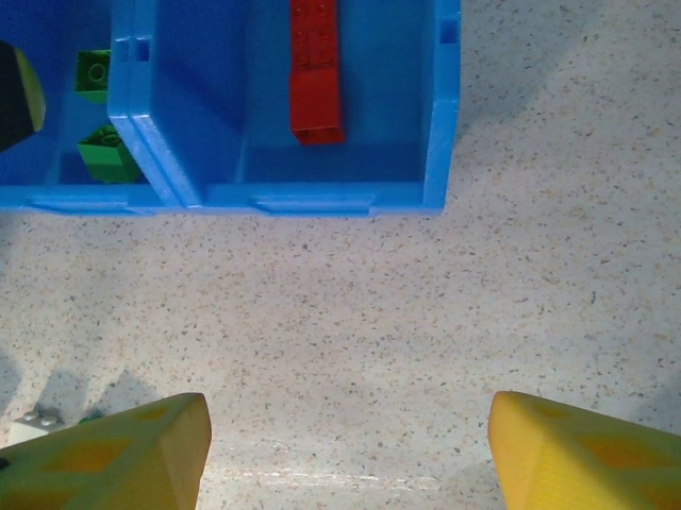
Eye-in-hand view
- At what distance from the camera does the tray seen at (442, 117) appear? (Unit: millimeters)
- Approximately 180 mm.
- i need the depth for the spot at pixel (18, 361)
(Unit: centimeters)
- Approximately 32.5 cm.
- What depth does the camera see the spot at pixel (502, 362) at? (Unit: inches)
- Approximately 10.7 in.
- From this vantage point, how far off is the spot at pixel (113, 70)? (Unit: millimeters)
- Approximately 197 mm.
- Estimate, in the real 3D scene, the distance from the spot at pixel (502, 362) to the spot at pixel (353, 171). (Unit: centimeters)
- Approximately 16.2 cm.
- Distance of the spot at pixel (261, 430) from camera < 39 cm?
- Yes.
